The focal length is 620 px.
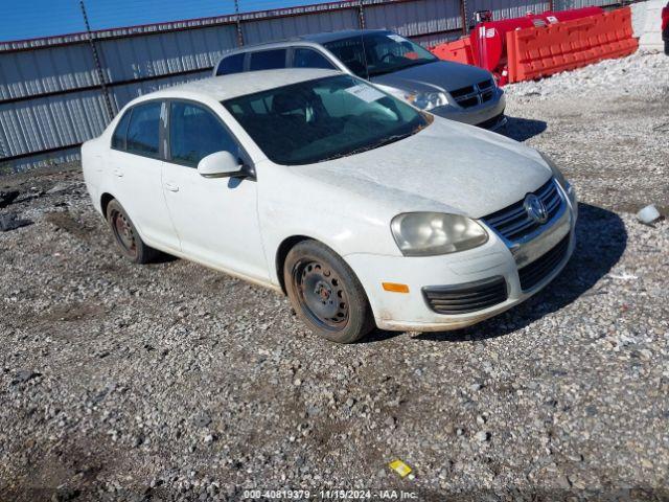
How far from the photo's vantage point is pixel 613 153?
7340 millimetres

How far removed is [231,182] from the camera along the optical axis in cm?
426

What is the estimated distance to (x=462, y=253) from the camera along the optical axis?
11.3 feet

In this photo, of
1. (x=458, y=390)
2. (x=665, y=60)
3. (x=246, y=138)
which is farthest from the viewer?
(x=665, y=60)

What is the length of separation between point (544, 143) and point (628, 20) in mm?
8189

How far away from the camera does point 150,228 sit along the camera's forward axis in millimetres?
5473

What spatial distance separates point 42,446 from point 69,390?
21.8 inches

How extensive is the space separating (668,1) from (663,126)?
673cm

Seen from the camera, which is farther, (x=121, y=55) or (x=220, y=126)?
(x=121, y=55)

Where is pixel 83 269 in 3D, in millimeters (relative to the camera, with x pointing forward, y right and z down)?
(6312, -2563, 186)

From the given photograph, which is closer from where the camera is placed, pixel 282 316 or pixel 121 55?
pixel 282 316

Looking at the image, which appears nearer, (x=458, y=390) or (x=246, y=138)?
(x=458, y=390)

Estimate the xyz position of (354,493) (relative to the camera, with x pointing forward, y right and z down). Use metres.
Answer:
(2.86, 0.09, 1.12)

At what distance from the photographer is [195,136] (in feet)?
15.4

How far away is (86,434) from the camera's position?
3.57 metres

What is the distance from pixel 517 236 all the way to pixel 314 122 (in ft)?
5.75

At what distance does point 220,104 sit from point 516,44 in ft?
32.8

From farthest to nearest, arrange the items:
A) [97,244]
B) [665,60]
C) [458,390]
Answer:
[665,60], [97,244], [458,390]

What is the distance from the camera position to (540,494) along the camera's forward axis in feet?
8.76

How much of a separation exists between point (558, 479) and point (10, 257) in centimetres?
632

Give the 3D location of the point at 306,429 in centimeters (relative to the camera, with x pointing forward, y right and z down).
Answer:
(333, -15, 96)

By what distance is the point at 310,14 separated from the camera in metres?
16.5

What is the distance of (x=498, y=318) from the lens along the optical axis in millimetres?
4043
